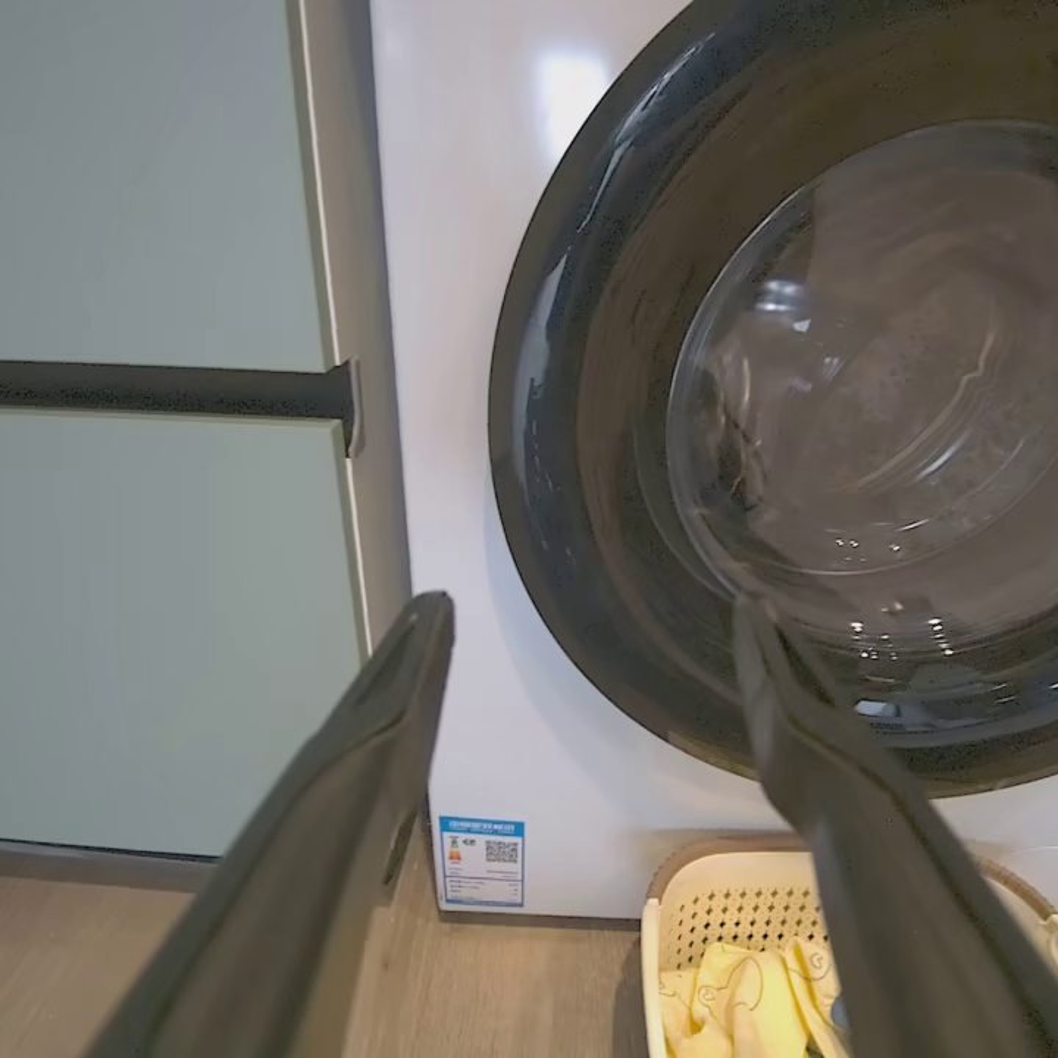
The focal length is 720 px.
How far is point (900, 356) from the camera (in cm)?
39.1
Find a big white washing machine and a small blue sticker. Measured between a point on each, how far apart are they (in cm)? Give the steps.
Big white washing machine: pixel (935, 310), depth ≈ 37.9 cm
Small blue sticker: pixel (485, 842), depth ≈ 56.8 cm
Difference in the image plane ≈ 45.2 cm
Depth difference = 56.8 - 37.9 = 18.9 cm
Straight-line distance = √(difference in the image plane² + depth difference²) = √(45.2² + 18.9²) = 49.0 cm
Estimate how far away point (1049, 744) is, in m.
0.44
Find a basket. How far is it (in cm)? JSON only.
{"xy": [733, 891], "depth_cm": 55.2}
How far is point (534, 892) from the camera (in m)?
0.60
